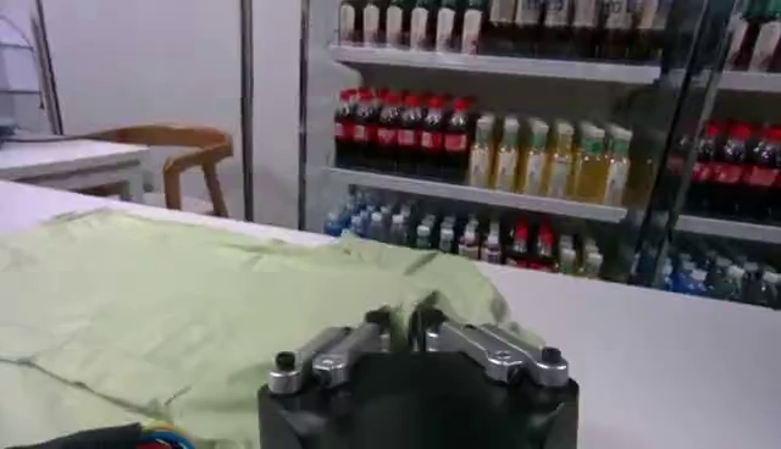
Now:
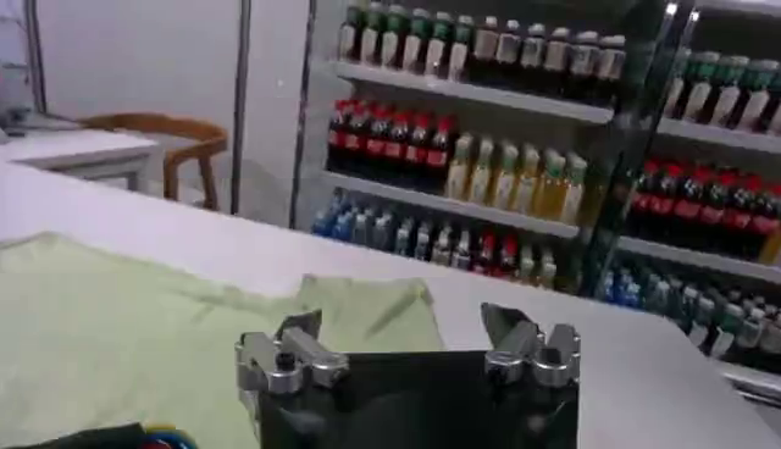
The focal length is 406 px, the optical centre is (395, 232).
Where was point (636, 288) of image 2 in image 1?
[701, 275]
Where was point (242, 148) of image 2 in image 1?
[252, 154]
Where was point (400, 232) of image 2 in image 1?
[421, 229]
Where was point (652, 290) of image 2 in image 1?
[721, 277]
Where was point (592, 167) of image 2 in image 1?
[638, 138]
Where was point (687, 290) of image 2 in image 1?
[767, 275]
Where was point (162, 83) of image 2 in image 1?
[169, 94]
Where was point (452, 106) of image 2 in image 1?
[469, 84]
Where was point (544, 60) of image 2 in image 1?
[573, 17]
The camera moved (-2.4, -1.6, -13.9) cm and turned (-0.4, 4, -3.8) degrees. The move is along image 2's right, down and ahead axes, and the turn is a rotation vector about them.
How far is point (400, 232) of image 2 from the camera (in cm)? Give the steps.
In image 1: (421, 229)
Lens distortion: small
Without the rotation = (421, 229) rotated by (0.4, -4, 3.8) degrees = (393, 227)
Parallax in x = 393 - 400 = -7 px, too small to triangulate
Estimated depth ≈ 140.7 cm
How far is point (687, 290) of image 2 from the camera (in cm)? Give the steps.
In image 1: (767, 275)
Lens distortion: small
Without the rotation = (767, 275) rotated by (0.4, -4, 3.8) degrees = (714, 292)
Parallax in x = 714 - 687 = 27 px
Pixels from centre = 714 - 395 = 319 px
Depth = (focal length · move right - pixels from centre · move ahead) / parallax = (406 · (-2.4) - 319 · (-13.9)) / 27 = (-974.4 - (-4434.1)) / 27 = 3459.7 / 27 = 128.1 cm
